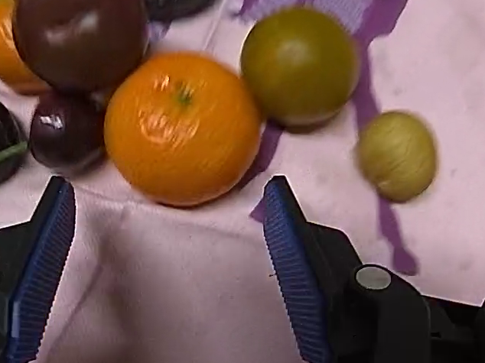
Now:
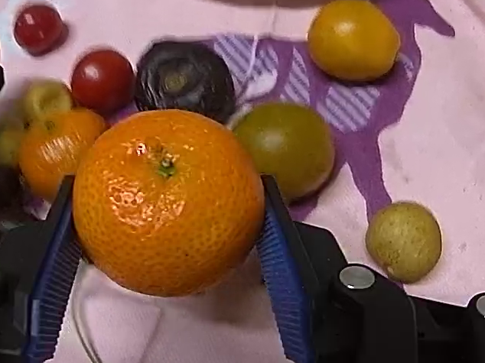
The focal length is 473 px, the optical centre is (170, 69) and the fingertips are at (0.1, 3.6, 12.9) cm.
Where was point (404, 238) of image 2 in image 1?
[403, 148]
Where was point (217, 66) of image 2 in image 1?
out of view
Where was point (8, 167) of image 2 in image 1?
out of view
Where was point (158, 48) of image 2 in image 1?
out of view
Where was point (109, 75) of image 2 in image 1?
out of view
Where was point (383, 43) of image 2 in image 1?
out of view
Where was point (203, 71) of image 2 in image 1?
out of view
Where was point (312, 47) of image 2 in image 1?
out of view
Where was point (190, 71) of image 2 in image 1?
out of view
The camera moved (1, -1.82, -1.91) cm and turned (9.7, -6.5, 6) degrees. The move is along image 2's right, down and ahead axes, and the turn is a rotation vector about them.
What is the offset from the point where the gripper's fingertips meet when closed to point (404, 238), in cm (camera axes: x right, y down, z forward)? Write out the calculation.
Match in image 1: (403, 148)
Lens distortion: too large to triangulate
Depth by eye ≈ 13.0 cm
Right of the camera ≈ 7.5 cm
Down from the camera ≈ 5.4 cm
Offset = (right, down, depth) - fingertips = (7.5, 5.4, 13.0) - (0.1, 3.6, 12.9) = (7.4, 1.8, 0.1) cm
Is that point where the fingertips would close? no
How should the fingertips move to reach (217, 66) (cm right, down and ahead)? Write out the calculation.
Match in image 1: out of view, so can't triangulate
Depth by eye ≈ 20.4 cm
Right of the camera = (x - centre x) * depth / focal length = (217 - 170) * 20.4 / 473 = 2.0 cm
Down from the camera = (y - centre y) * depth / focal length = (66 - 69) * 20.4 / 473 = -0.1 cm
Offset = (right, down, depth) - fingertips = (2.0, -0.1, 20.4) - (0.1, 3.6, 12.9) = (1.9, -3.7, 7.5) cm
Is that point where the fingertips would close? no
